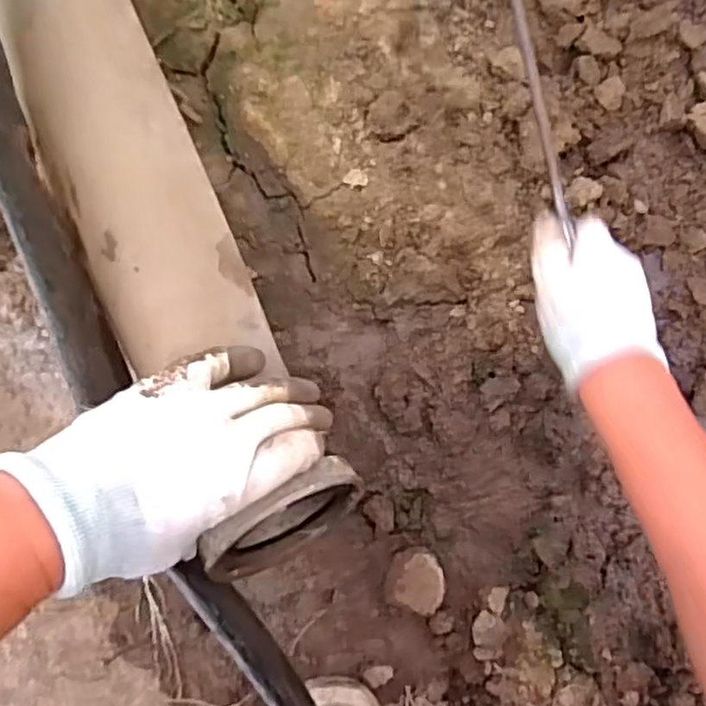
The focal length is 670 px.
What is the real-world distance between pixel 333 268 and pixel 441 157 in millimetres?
126

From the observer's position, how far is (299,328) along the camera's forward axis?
53.1cm

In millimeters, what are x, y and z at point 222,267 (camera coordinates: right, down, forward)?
(-74, -51, 427)

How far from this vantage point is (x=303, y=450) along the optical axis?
348 millimetres

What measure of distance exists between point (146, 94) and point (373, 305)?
8.05 inches

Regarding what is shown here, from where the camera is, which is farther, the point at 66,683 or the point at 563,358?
the point at 66,683

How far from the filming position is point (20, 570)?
0.29 meters

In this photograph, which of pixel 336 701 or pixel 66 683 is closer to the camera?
pixel 336 701

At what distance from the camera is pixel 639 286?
1.344 ft

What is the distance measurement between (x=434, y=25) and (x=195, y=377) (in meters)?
0.37

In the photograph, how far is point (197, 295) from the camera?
40.5 centimetres

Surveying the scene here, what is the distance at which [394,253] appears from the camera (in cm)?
52.1

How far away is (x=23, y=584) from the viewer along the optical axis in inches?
11.60

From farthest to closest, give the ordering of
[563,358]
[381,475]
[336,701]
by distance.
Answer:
[381,475]
[336,701]
[563,358]

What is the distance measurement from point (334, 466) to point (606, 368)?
164 millimetres

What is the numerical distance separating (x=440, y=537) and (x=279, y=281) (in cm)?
24.1

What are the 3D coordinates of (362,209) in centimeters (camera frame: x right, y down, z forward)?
(1.3, -11.3, 53.5)

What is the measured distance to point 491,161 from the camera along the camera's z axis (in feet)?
1.77

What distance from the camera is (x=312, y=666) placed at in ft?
1.73

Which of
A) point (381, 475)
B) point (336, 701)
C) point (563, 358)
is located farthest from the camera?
point (381, 475)

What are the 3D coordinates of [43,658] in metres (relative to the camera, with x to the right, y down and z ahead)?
(-0.222, 0.228, 0.540)

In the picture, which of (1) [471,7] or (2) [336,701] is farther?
(1) [471,7]

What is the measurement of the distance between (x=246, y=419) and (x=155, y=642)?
0.28m
